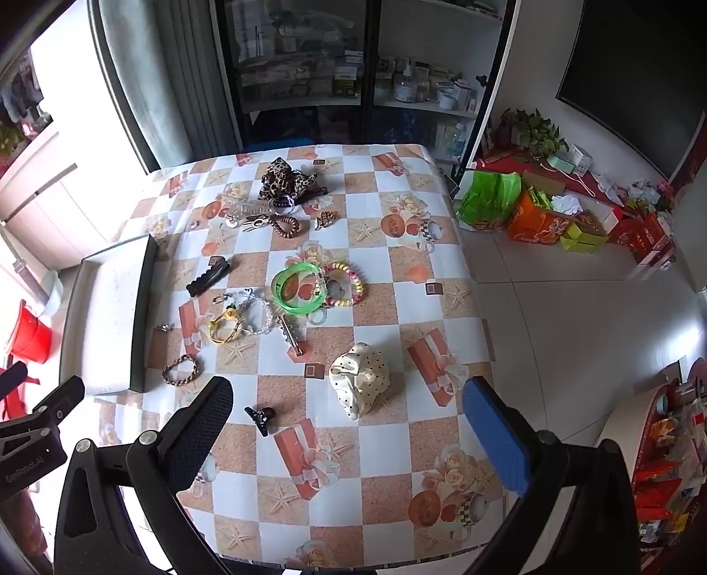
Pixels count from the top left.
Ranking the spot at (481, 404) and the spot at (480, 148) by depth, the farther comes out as the spot at (480, 148).
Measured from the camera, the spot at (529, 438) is 0.061 m away.
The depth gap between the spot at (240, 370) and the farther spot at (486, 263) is 0.761 m.
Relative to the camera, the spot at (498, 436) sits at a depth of 0.072 m.
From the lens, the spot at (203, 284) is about 0.381 m away.
